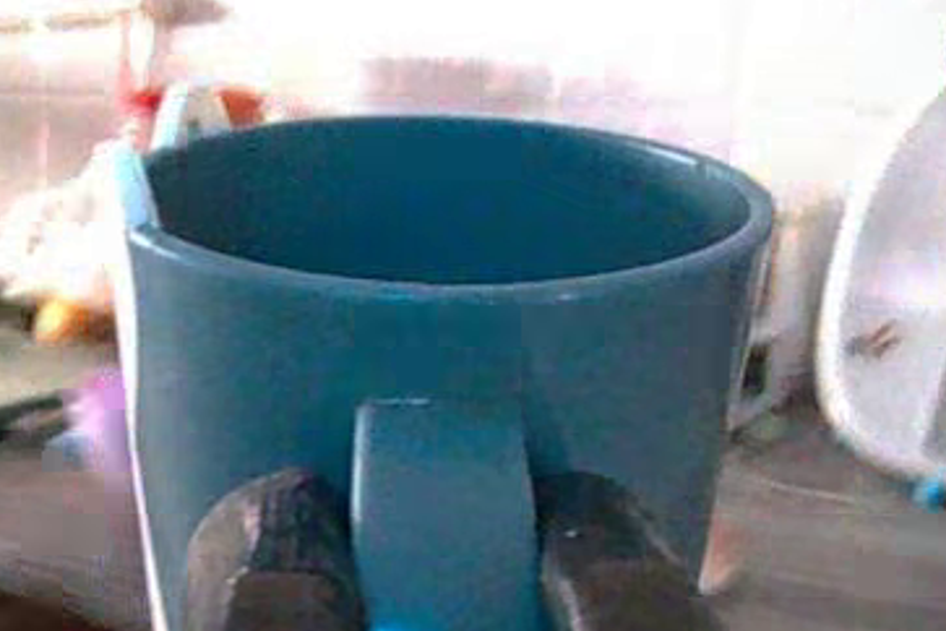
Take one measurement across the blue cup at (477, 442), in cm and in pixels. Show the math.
Physical span ~ 6.6 cm
Edges: (132, 412), (719, 463)
Apparent span = sqrt((719 - 132)**2 + (463 - 412)**2) = 589 px
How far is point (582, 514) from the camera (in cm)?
8.4
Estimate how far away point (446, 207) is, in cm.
15.7
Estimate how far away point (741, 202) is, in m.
0.124
